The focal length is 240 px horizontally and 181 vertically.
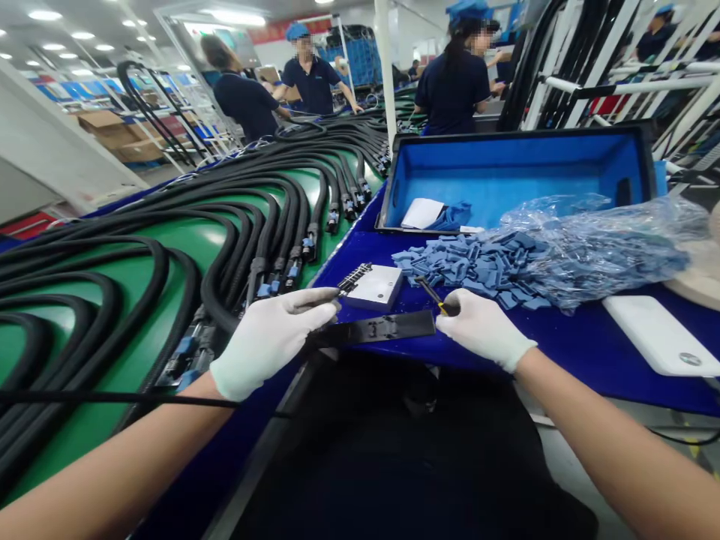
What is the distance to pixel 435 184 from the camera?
763mm

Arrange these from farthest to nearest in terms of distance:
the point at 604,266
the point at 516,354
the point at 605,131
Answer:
the point at 605,131
the point at 604,266
the point at 516,354

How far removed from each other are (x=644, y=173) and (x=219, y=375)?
0.941 meters

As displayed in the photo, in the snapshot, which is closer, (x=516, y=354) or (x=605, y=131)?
(x=516, y=354)

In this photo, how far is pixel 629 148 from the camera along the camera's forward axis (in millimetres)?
527

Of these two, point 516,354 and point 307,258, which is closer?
point 516,354

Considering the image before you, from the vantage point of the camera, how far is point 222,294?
0.595 m

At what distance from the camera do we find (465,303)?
0.313 meters

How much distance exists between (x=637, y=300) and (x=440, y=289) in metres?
0.307

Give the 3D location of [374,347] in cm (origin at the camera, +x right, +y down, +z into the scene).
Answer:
(2.7, 17.3, 40.0)

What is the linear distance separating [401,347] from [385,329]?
15.4 centimetres

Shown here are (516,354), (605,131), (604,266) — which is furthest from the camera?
(605,131)

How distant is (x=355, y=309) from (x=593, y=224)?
495 millimetres

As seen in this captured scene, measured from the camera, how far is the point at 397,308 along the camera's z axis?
0.448m

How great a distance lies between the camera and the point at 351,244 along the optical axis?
63.3 centimetres

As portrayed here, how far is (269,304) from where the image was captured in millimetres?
273

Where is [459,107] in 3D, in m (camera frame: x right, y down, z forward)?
(0.653, -1.406, 1.472)

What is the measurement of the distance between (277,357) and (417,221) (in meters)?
0.661

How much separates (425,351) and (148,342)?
597 millimetres

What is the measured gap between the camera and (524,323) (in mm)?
374

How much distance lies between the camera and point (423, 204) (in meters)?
0.754

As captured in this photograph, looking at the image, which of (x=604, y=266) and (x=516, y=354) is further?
(x=604, y=266)

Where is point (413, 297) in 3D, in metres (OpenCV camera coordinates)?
(0.109, 0.072, 0.464)
